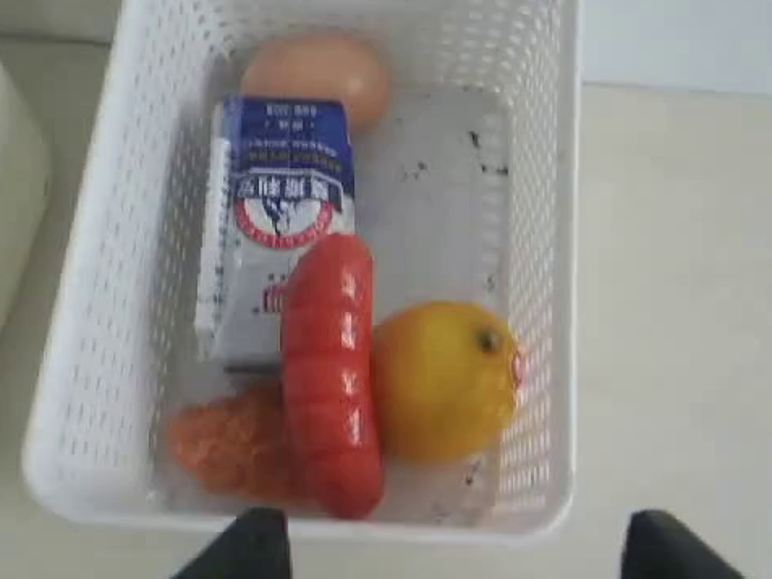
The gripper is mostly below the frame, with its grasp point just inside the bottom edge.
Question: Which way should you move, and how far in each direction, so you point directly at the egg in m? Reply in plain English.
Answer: 0.051 metres to the left and 0.064 metres up in the gripper frame.

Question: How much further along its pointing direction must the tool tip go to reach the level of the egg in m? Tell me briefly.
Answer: 0.218 metres along the approach axis.

